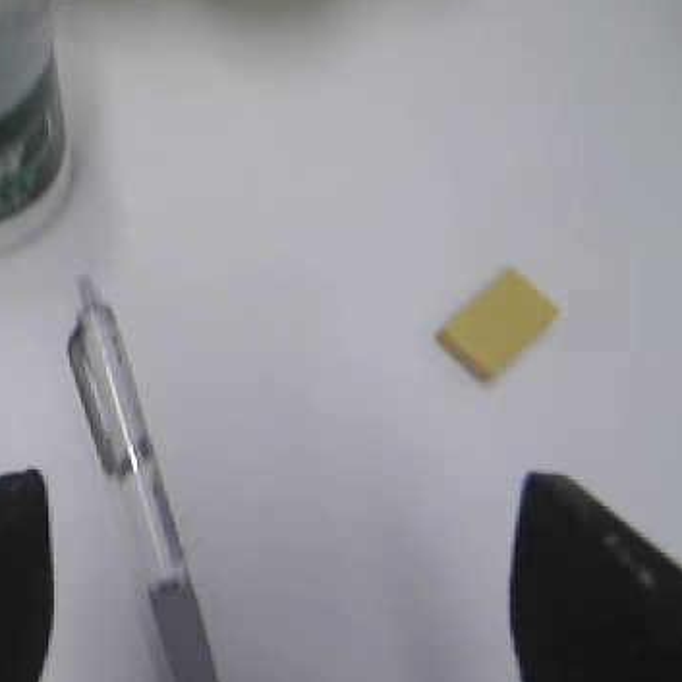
Determine the left-right offset of the grey pen located at <97, 350> from the fingertips.
Answer: left by 0.050 m
How far forward along the approach axis does the eraser located at <511, 315> sit relative to the gripper's fingertips?
Answer: roughly 0.165 m
Please say if the eraser located at <511, 315> is on the left or right of the tool.
Answer: right
What is the depth gap between the gripper fingertips and the grey pen located at <97, 350>, along the approach direction only?
Answer: roughly 0.147 m
